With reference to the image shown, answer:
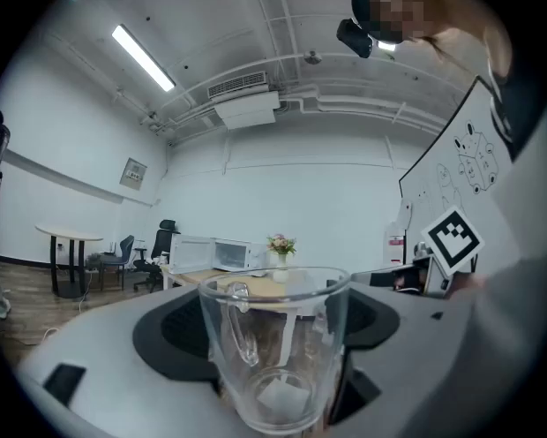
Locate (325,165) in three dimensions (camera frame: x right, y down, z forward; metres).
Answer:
(0.743, -0.756, 1.734)

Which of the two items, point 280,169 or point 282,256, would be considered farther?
point 280,169

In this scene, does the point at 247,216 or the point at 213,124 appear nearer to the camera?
the point at 247,216

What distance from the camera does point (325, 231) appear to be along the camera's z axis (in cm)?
158.2

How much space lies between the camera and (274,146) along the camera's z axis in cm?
200.3

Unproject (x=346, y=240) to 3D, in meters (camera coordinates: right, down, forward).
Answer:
(0.889, 0.267, 1.501)

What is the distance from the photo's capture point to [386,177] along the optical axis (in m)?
1.489

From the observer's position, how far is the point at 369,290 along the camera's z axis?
65 millimetres

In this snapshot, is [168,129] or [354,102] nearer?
[354,102]

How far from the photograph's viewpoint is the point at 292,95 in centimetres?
141.6

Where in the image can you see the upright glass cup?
(275, 345)

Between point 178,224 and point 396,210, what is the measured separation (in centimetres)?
350.0

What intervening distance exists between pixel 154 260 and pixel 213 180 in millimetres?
1644

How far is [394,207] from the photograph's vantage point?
4.610 feet

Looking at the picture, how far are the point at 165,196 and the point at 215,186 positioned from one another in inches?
56.96

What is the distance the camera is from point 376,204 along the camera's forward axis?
147.7 cm

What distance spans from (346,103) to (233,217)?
232.0 centimetres

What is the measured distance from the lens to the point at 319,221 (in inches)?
63.86
